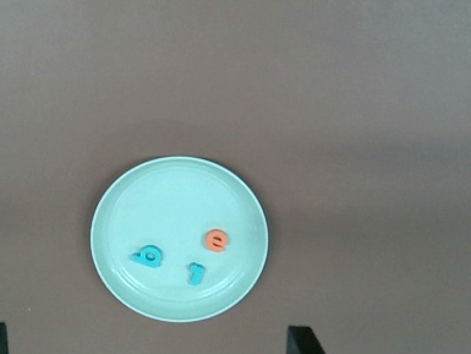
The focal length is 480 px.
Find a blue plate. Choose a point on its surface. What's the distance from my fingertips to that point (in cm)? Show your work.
Where the fingertips would meet: at (151, 336), depth: about 16.4 cm
Blue plate: at (153, 219), depth: about 54.3 cm
Forward = object depth - fingertip depth = 54.3 - 16.4 = 37.9 cm
Right of the fingertips: about -2.3 cm
Down from the fingertips: about 0.5 cm
Straight-line distance = sqrt(forward^2 + right^2 + down^2) = sqrt(37.9^2 + (-2.3)^2 + 0.5^2) = 38.0 cm
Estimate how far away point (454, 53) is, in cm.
49.8
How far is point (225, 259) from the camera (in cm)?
55.1
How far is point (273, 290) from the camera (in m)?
0.564
